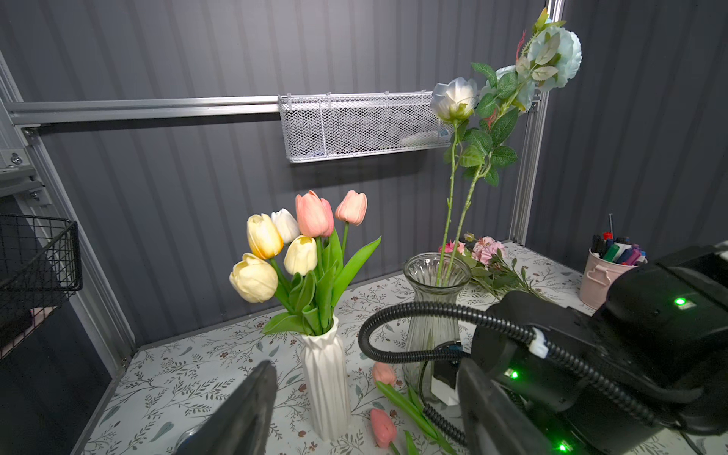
Input: For a student exercise: find the displacement, in the gripper frame, from the fingertips to the white vase located at 325,378.
A: 0.051 meters to the right, 0.233 meters down and 0.155 meters forward B: 0.051 meters to the right, 0.233 meters up and 0.155 meters forward C: 0.051 meters to the left, 0.233 meters up and 0.155 meters forward D: 0.051 meters to the left, 0.233 meters down and 0.155 meters forward
Output: D
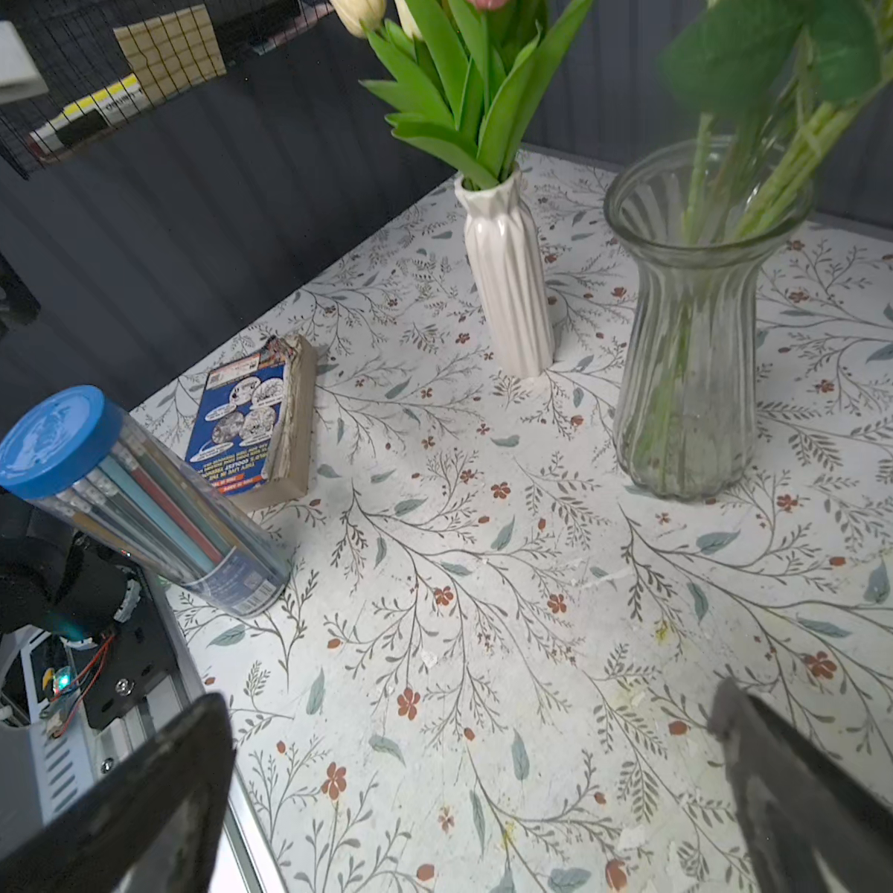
Input: For a student exercise: find the displacement, in the gripper frame, from the fingertips to the white vase located at 510,293.
Output: 0.019 meters to the right, 0.001 meters up and 0.367 meters forward
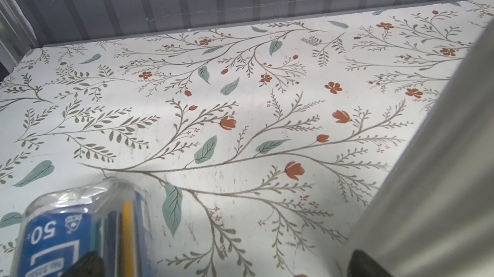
Input: For a student exercise: find the displacement, in the gripper frame, from the fingertips to the white vase located at 485,148.
A: 0.059 meters to the left, 0.057 meters up and 0.015 meters back B: 0.059 meters to the right, 0.057 meters up and 0.015 meters back C: 0.059 meters to the right, 0.057 meters down and 0.015 meters back D: 0.059 meters to the left, 0.057 meters down and 0.015 meters back
Output: B
